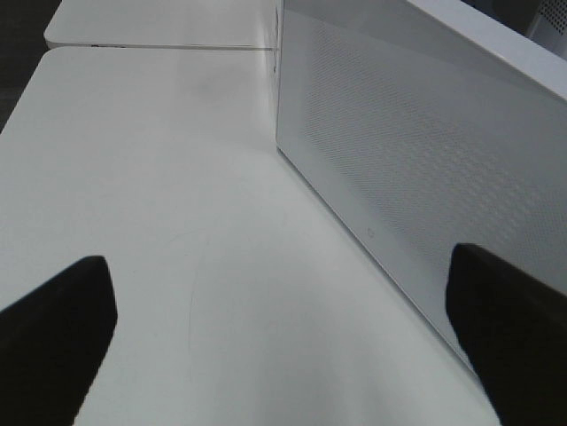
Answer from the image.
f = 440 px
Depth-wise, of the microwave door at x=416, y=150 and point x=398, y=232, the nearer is the microwave door at x=416, y=150.
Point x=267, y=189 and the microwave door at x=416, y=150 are 21.5 cm apart.
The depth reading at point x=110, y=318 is 11.9 cm.
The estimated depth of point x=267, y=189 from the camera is 50.3 cm.
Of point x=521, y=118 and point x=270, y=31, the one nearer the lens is point x=521, y=118.
